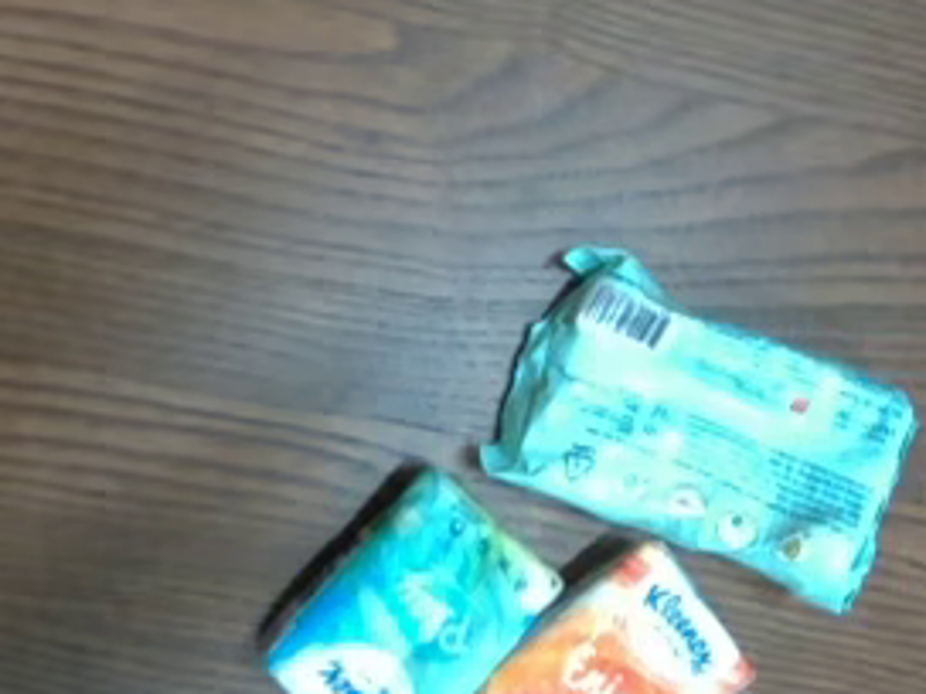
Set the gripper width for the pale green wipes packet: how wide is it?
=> 2.6 inches
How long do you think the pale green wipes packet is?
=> 4.7 inches
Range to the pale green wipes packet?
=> 13.0 inches
